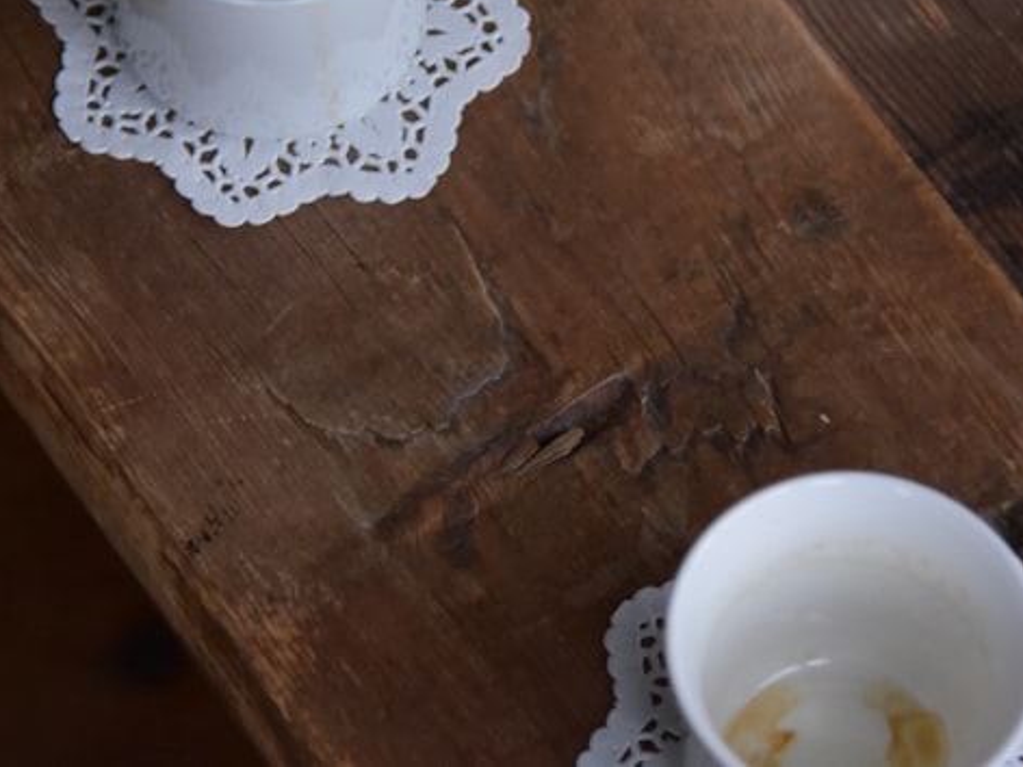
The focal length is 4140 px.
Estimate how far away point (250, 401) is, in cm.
94.9
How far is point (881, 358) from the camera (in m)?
0.955
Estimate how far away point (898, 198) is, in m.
0.972
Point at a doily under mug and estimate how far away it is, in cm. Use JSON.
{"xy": [289, 163], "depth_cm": 97.5}
